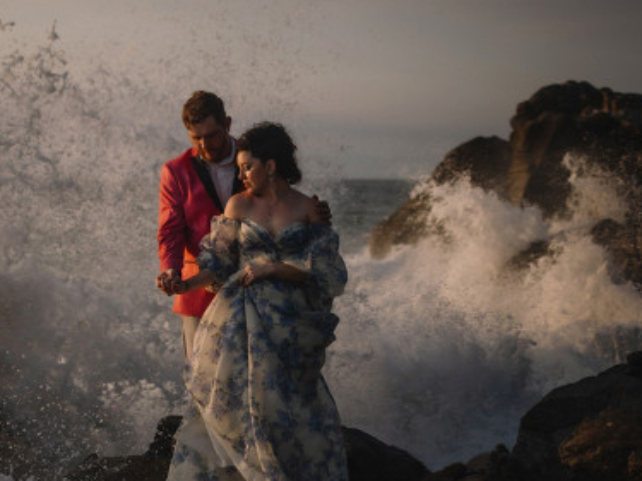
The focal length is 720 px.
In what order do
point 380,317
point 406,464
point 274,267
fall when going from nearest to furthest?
point 274,267, point 406,464, point 380,317

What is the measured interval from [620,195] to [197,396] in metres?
12.0

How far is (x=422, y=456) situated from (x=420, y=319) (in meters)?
1.83

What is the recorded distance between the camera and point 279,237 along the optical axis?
378 centimetres

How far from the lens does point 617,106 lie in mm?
16675

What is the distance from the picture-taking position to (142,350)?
7188mm

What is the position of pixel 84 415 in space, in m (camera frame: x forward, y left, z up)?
(6.47, 2.20, -1.63)

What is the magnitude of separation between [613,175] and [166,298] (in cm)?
1014

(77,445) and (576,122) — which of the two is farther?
(576,122)

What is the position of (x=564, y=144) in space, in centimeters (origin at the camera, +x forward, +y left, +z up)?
(1598, -500, 202)

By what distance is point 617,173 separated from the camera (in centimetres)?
1476

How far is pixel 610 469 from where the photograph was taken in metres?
4.82

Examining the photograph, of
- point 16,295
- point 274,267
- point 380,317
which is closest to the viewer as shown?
point 274,267

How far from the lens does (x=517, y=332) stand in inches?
366

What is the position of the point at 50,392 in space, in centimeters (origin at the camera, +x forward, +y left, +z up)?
(655, 257, -145)

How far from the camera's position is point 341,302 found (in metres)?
9.02

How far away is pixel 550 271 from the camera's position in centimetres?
1081

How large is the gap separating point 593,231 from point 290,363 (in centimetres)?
944

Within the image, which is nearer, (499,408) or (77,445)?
(77,445)

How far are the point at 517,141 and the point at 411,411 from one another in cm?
1013

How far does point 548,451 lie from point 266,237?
2893 millimetres

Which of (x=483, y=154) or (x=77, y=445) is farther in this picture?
(x=483, y=154)

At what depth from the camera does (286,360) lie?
12.4 feet
